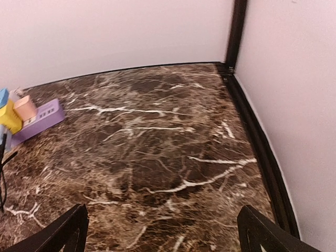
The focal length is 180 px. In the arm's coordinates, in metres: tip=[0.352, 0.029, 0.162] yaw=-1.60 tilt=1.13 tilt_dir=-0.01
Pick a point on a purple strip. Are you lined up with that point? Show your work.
Purple strip: pixel (40, 120)
Going straight down, the gripper lands at: (169, 236)
Gap right in the image ~ -0.271 m
Gap up in the image ~ 0.197 m
Image right, in the arm's axes = (cos(yaw), sin(yaw)) = (cos(-1.60), sin(-1.60)) = (-0.029, -1.000)
Image up, in the arm's axes = (-sin(yaw), cos(yaw)) = (1.000, -0.029)
Move = gap right * image right + gap up * image up = -0.271 * (-0.029, -1.000) + 0.197 * (1.000, -0.029) = (0.205, 0.265) m
New position = tip + move = (0.352, 0.029) + (0.205, 0.265) = (0.557, 0.294) m
Distance to move = sqrt(0.205**2 + 0.265**2) = 0.335 m
Lined up (within 0.02 m)? 0.335 >= 0.02, so no
